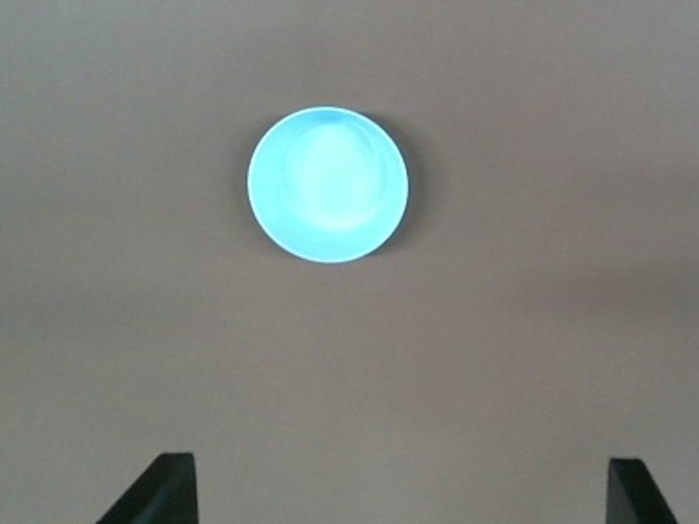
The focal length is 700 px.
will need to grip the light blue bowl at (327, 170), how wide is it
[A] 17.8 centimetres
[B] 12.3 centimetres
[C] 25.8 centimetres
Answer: [B]
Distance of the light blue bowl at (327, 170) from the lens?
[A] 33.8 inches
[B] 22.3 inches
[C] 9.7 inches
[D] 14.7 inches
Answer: [B]
